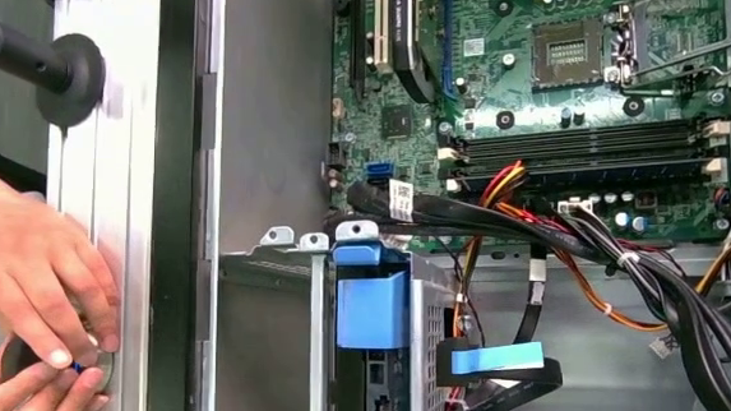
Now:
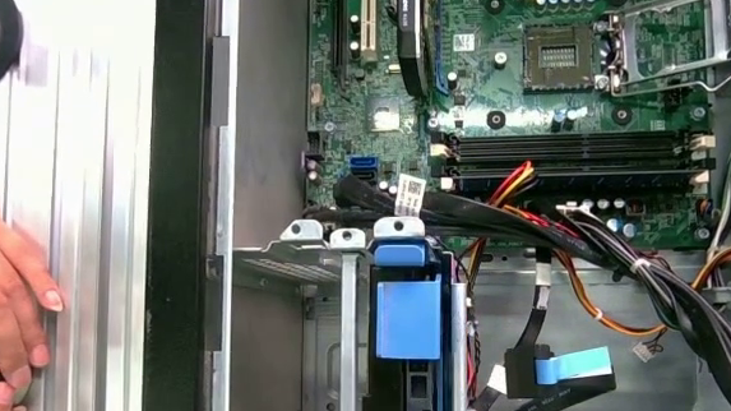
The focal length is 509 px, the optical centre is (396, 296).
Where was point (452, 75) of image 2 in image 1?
[460, 81]
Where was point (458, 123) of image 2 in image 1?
[469, 125]
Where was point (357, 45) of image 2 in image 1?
[372, 59]
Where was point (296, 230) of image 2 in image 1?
[273, 236]
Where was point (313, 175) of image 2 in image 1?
[333, 183]
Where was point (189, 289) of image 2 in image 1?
[181, 288]
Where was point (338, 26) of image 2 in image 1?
[356, 43]
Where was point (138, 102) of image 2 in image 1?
hidden
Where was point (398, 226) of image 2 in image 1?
[356, 229]
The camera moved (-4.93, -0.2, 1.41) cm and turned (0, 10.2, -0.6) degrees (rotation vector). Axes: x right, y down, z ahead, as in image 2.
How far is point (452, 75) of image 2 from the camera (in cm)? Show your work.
In image 1: (460, 81)
Lens distortion: small
Corrected for the turn = (460, 81) rotated by (0, -10.2, 0.6) degrees = (371, 83)
Shift in x = 371 - 452 = -81 px
Pixels from centre = 371 - 396 = -25 px
Depth = (focal length * move right - pixels from centre * move ahead) / shift = (509 * (-4.93) - (-25) * 1.41) / (-81) = (-2509.37 - (-35.25)) / (-81) = -2474.12 / (-81) = 30.5 cm
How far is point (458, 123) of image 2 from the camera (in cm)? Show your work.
In image 1: (469, 125)
Lens distortion: small
Corrected for the turn = (469, 125) rotated by (0, -10.2, 0.6) degrees = (380, 127)
Shift in x = 380 - 458 = -78 px
Pixels from centre = 380 - 396 = -16 px
Depth = (focal length * move right - pixels from centre * move ahead) / shift = (509 * (-4.93) - (-16) * 1.41) / (-78) = (-2509.37 - (-22.56)) / (-78) = -2486.81 / (-78) = 31.9 cm
